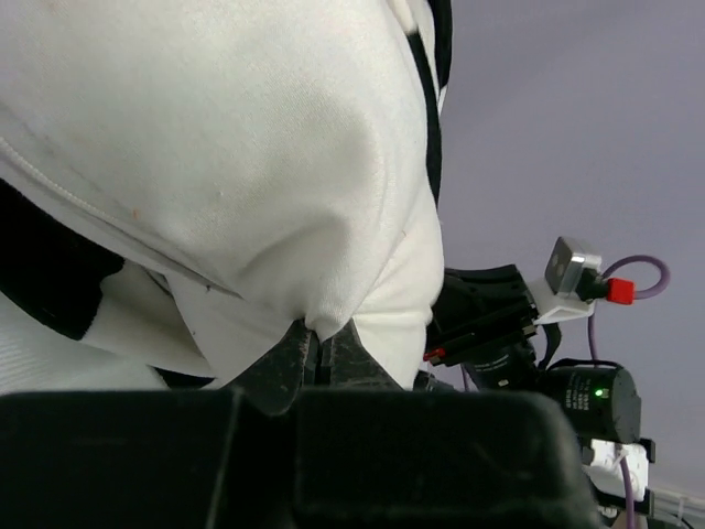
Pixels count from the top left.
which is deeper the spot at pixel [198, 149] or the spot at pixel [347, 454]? Looks like the spot at pixel [198, 149].
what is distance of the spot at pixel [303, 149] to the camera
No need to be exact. That's 145 mm.
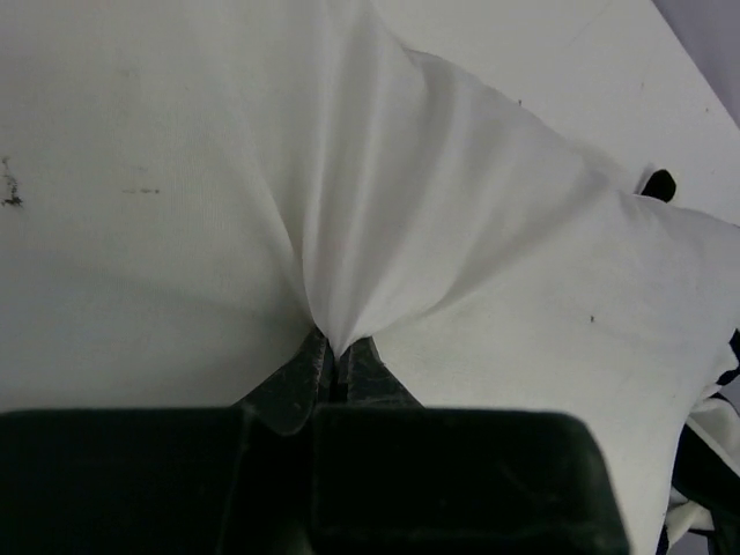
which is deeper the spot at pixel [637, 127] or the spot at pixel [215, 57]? Looks like the spot at pixel [637, 127].
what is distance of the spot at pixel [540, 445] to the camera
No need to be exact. That's 33 mm.
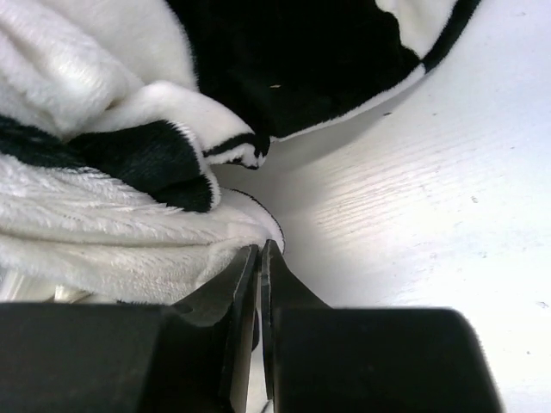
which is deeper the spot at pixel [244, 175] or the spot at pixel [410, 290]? Looks like the spot at pixel [244, 175].
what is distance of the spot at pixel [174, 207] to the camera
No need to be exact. That's 128 mm.
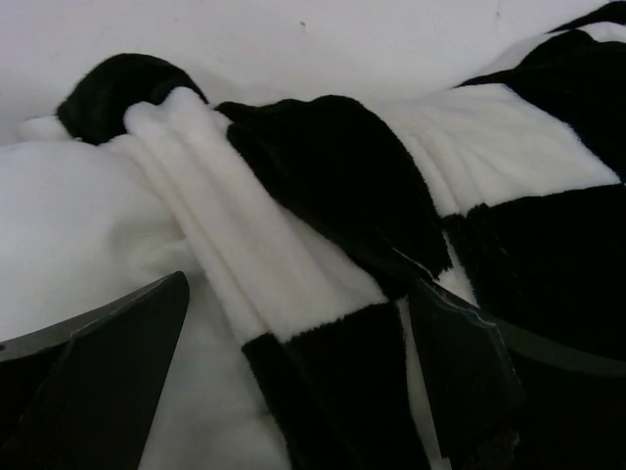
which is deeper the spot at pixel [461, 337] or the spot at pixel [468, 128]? Looks like the spot at pixel [468, 128].
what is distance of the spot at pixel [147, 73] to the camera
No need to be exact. That's 194 mm.
